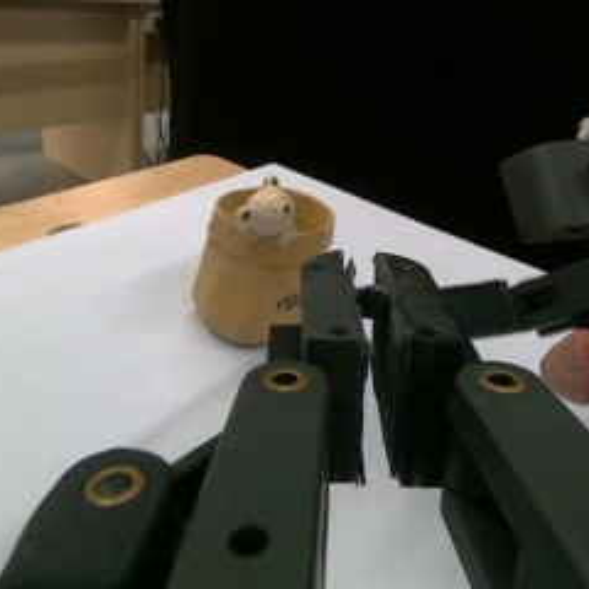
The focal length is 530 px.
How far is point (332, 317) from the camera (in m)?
0.088
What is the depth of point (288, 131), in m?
1.266
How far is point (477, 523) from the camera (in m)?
0.076
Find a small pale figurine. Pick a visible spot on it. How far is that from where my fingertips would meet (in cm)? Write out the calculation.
Where the fingertips would meet: at (353, 303), depth ~ 11.2 cm
Small pale figurine: at (266, 214), depth ~ 28.0 cm
Forward = object depth - fingertip depth = 28.0 - 11.2 = 16.8 cm
Right of the fingertips ~ -3.1 cm
Down from the fingertips ~ -4.4 cm
Total distance = sqrt(forward**2 + right**2 + down**2) = sqrt(16.8**2 + (-3.1)**2 + (-4.4)**2) = 17.6 cm
